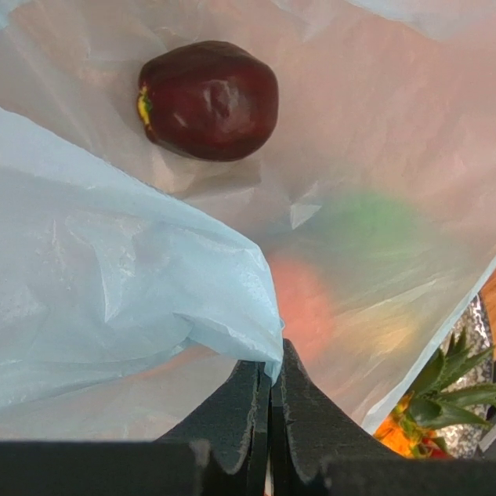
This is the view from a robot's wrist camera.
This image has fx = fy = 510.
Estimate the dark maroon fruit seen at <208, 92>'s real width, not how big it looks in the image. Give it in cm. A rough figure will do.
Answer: 9 centimetres
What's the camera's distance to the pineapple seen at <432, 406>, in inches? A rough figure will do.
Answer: 13 inches
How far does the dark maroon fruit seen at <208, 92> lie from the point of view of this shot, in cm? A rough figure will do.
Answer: 30 centimetres
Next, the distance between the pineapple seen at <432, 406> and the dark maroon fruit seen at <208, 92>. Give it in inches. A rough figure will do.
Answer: 9 inches
